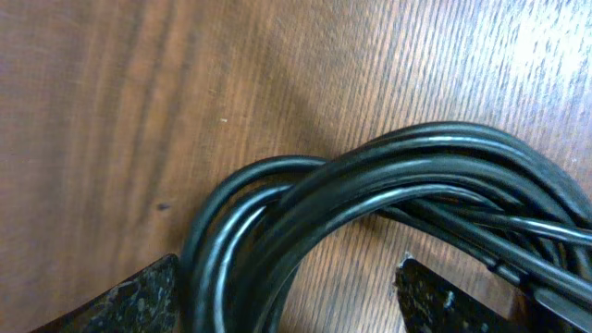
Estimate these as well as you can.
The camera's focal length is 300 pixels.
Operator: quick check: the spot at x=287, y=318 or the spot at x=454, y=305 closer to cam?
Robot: The spot at x=454, y=305
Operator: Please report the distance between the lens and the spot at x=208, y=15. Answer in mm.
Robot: 112 mm
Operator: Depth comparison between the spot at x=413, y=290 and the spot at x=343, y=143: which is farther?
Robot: The spot at x=343, y=143
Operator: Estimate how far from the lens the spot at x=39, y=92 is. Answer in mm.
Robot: 115 mm
